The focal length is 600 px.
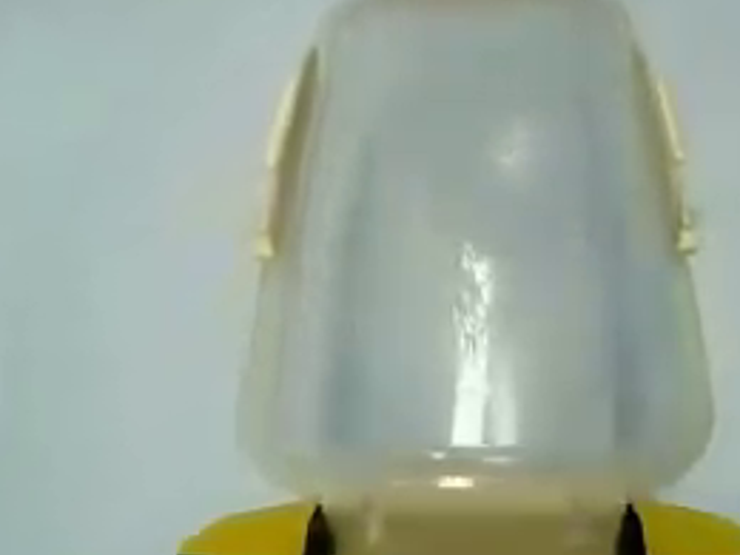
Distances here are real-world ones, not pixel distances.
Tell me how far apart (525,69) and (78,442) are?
0.793ft

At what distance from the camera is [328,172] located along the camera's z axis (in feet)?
0.703

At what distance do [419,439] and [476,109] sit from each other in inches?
4.67

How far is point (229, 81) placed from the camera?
0.323 meters

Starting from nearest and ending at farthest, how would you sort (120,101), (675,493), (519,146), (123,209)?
1. (675,493)
2. (519,146)
3. (123,209)
4. (120,101)

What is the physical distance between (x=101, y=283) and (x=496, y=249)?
7.57 inches

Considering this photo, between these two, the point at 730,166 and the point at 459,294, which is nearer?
the point at 459,294

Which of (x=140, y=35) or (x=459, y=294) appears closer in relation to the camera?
(x=459, y=294)

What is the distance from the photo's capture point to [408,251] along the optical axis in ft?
0.646

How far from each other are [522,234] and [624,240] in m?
0.035

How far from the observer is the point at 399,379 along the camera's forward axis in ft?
0.589

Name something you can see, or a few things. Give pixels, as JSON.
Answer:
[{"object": "clear plastic food container", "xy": [476, 246]}, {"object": "side latches", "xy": [277, 146]}]

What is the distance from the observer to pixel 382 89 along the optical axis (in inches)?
8.71

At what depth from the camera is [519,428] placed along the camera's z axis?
16.5cm

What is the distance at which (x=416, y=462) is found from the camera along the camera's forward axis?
0.545ft

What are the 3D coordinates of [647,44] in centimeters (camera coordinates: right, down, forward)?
(14.3, -12.3, 27.6)

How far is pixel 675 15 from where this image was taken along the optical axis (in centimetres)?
28.2

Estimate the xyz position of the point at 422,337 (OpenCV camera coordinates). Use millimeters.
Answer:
(16, 18, 184)
